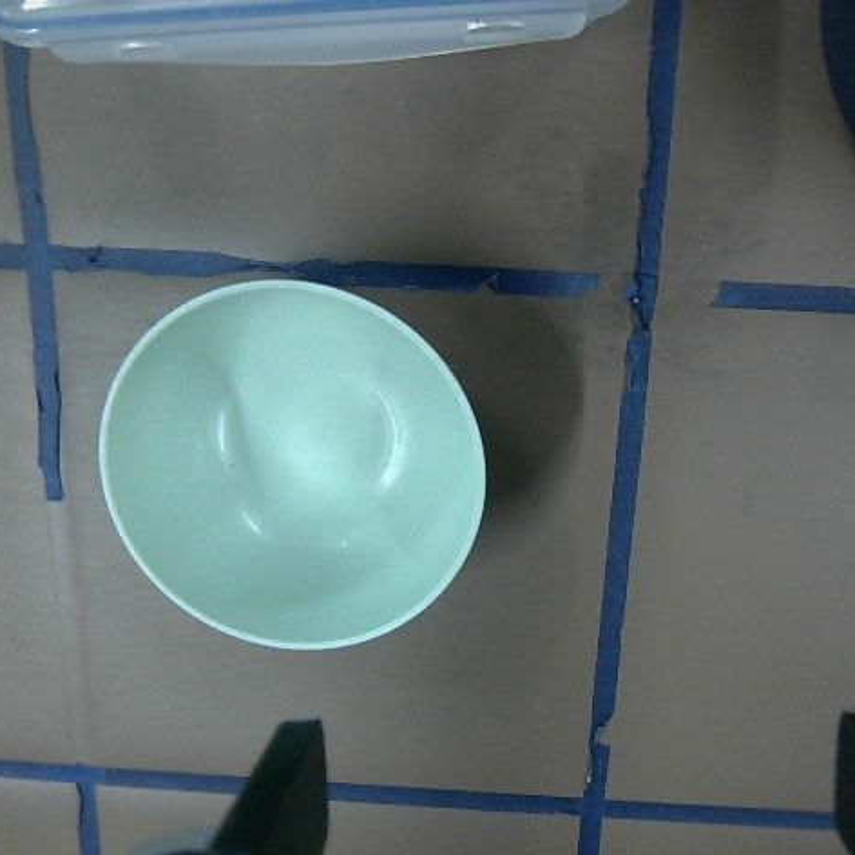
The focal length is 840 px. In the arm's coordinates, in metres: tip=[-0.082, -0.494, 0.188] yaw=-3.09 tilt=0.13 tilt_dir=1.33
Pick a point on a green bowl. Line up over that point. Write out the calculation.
Green bowl: pixel (296, 470)
Where the gripper would land: (561, 478)
Gap right in the picture ≈ -0.110 m
Gap up in the picture ≈ 0.005 m
Picture right, in the arm's axes = (cos(yaw), sin(yaw)) = (cos(-3.09), sin(-3.09)) = (-0.999, -0.052)
Picture up, in the arm's axes = (-sin(yaw), cos(yaw)) = (0.052, -0.999)
Move = gap right · picture right + gap up · picture up = -0.110 · (-0.999, -0.052) + 0.005 · (0.052, -0.999) = (0.110, 0.001) m
Goal = tip + move = (-0.082, -0.494) + (0.110, 0.001) = (0.028, -0.493) m
Distance to move = √(0.110² + 0.001²) = 0.110 m
Already lined up (within 0.02 m)? 0.110 ≥ 0.02, so no
